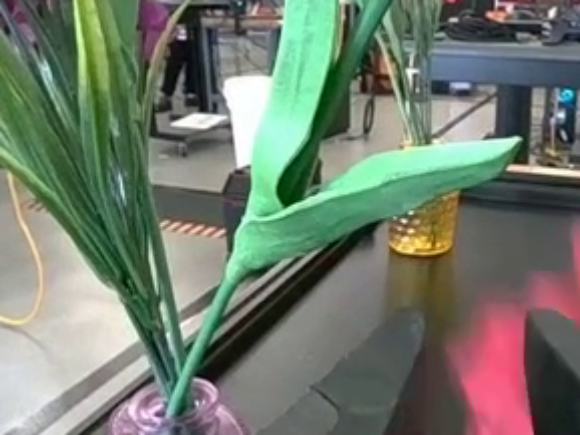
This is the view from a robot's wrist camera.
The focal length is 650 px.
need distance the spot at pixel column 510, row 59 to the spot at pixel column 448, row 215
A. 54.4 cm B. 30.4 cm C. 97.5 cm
A
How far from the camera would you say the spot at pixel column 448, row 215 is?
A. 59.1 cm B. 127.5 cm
A
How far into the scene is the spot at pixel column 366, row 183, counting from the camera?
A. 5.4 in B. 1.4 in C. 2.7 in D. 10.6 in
A
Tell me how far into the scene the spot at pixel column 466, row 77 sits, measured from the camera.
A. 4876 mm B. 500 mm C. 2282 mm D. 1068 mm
D
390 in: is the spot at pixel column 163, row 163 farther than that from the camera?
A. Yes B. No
B
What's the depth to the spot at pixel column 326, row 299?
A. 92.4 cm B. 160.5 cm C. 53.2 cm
C
